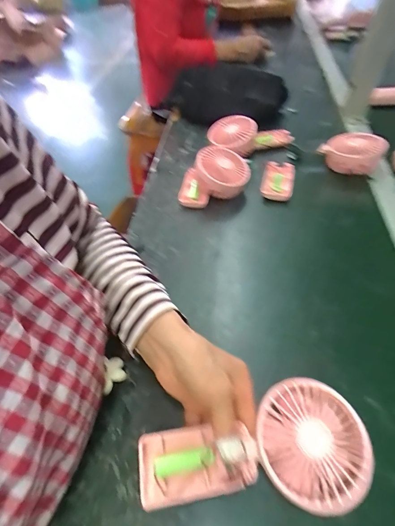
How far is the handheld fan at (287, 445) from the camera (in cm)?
22.9
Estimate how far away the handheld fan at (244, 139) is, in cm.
55.0
